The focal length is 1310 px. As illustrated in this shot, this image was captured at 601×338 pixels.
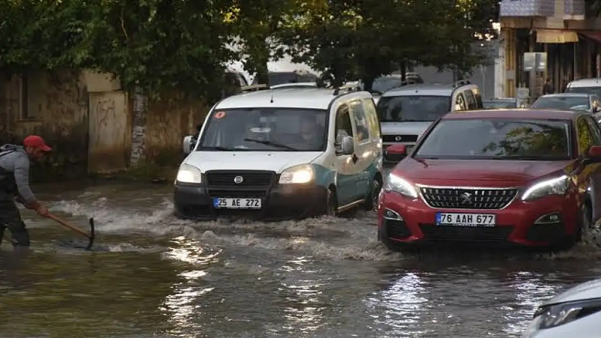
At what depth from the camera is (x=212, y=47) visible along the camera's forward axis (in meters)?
24.1

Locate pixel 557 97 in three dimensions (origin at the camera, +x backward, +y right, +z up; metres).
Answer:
(-31.34, 6.14, 1.71)

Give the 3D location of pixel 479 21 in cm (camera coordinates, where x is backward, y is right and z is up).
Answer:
(-4247, 581, 477)

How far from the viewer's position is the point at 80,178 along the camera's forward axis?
80.0 ft

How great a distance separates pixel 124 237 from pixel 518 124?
15.7ft

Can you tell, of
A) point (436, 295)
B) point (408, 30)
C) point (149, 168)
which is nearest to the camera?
point (436, 295)

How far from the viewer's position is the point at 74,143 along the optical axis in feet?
83.2

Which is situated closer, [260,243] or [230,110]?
[260,243]

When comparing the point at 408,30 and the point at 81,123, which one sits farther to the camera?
the point at 408,30

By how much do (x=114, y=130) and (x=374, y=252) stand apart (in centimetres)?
1275

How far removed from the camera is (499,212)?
1202 centimetres

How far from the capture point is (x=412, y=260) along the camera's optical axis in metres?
12.8

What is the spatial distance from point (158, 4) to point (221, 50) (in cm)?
185

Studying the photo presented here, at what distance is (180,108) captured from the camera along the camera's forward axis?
26.1m

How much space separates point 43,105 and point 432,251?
1427 cm

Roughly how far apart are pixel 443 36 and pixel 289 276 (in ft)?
77.2

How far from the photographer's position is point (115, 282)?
11.6 meters

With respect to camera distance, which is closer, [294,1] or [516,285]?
[516,285]

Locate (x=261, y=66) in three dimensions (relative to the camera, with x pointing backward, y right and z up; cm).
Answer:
(-2519, -75, 196)

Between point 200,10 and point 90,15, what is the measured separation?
1.94 metres

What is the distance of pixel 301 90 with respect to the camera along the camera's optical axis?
17.9 metres

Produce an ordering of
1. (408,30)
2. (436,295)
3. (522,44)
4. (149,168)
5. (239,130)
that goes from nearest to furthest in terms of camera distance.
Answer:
(436,295)
(239,130)
(149,168)
(408,30)
(522,44)

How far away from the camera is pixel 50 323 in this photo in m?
9.48
